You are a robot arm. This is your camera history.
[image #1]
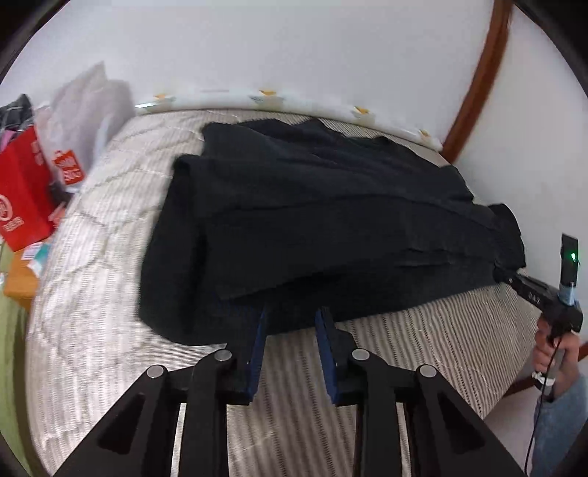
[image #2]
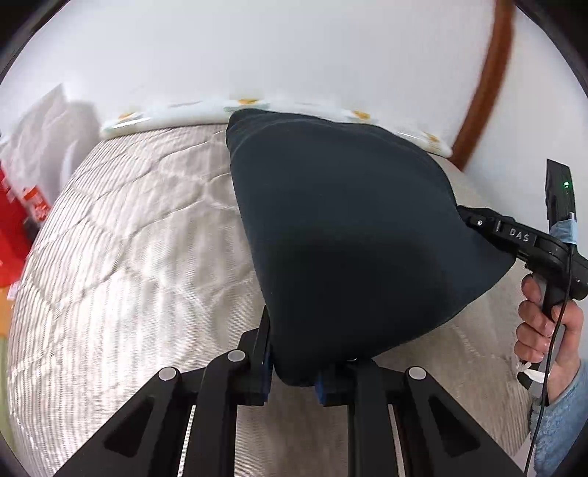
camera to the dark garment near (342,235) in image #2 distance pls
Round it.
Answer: approximately 4 inches
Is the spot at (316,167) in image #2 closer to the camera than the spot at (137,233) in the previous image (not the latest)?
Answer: yes
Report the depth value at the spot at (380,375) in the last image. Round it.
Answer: approximately 3 inches
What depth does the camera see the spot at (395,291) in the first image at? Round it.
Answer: approximately 7 inches
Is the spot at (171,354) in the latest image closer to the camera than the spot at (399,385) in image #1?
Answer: no
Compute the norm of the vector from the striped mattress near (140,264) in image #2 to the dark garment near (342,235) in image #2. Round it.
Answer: approximately 6 inches
